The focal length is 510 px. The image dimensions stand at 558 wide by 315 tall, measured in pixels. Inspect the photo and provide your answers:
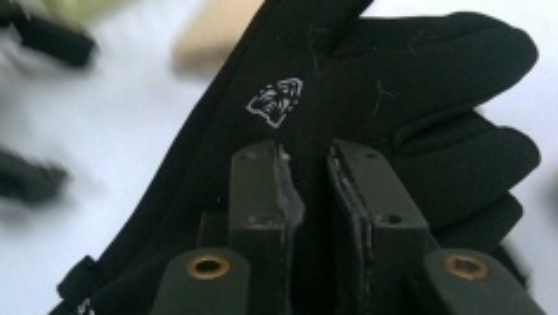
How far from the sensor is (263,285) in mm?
77

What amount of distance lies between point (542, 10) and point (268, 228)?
0.794 ft

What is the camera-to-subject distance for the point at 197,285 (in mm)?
67

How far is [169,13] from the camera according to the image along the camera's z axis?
1.013 feet

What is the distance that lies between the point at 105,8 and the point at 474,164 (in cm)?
25.9

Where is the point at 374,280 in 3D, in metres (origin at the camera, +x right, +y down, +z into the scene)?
(0.014, 0.018, 0.078)

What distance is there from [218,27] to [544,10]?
163 millimetres

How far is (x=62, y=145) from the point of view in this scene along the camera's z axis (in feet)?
0.834

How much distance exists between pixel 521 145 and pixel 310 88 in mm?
66

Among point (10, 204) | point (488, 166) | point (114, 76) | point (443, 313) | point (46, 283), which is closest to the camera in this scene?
point (443, 313)

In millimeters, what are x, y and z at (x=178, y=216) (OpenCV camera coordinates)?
(-23, 14, 117)

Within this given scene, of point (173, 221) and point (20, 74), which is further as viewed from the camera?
point (20, 74)

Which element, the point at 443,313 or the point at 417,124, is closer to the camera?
the point at 443,313

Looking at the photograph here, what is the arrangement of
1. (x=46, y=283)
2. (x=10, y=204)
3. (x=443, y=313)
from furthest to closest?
(x=10, y=204) → (x=46, y=283) → (x=443, y=313)

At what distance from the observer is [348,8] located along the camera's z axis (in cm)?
12.0

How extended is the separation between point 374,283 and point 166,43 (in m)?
0.243

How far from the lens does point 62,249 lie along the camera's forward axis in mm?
218

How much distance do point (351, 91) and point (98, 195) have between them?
151mm

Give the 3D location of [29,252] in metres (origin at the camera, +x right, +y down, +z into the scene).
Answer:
(-0.109, 0.041, 0.219)

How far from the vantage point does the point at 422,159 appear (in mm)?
130

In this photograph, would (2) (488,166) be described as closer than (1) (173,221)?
No

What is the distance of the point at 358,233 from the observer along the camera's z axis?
8.1 centimetres

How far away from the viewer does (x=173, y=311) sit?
62 mm
